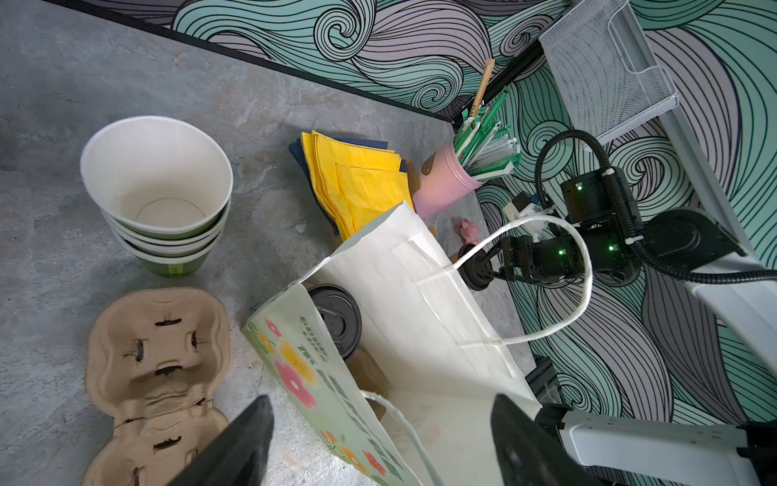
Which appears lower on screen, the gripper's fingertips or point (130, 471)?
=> point (130, 471)
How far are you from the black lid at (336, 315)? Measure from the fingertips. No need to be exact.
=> 8 inches
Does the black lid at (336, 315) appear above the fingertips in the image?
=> yes
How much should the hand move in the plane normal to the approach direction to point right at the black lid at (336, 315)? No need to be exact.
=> 2 inches left, then 4 inches down
